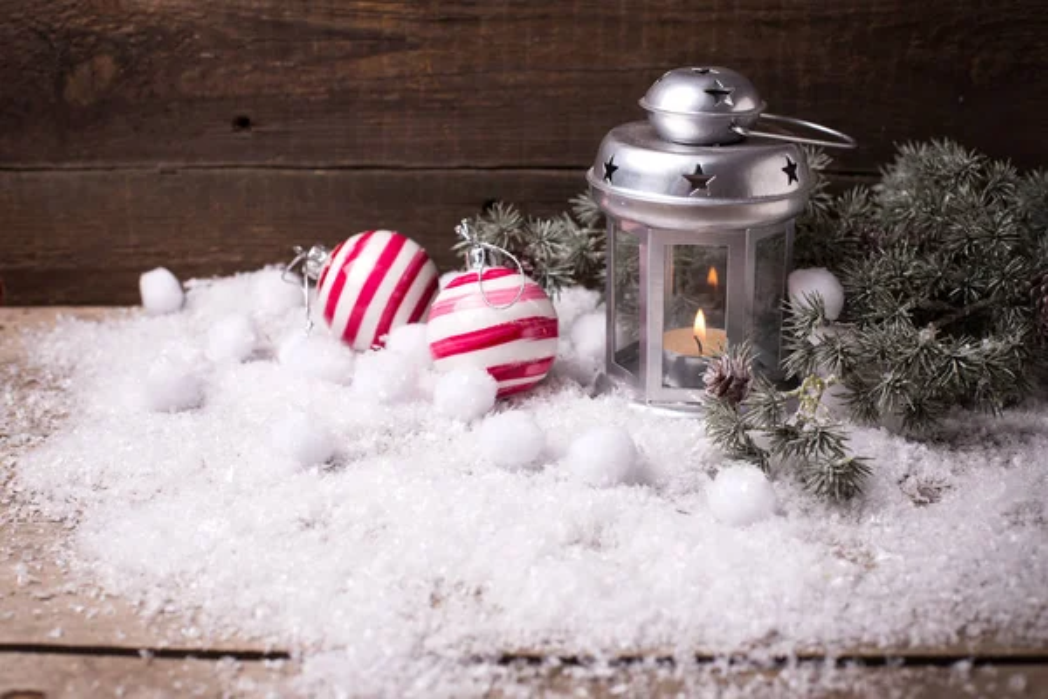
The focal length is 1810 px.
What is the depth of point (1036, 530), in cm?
94.0
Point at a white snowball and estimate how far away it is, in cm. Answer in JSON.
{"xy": [317, 357], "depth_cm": 112.1}
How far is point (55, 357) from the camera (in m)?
1.199
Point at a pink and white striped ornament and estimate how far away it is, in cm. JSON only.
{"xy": [495, 327], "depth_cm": 107.9}
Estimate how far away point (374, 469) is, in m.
1.010
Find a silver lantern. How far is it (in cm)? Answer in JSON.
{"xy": [699, 229], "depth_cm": 101.7}
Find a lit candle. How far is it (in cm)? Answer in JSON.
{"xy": [690, 352], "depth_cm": 108.1}
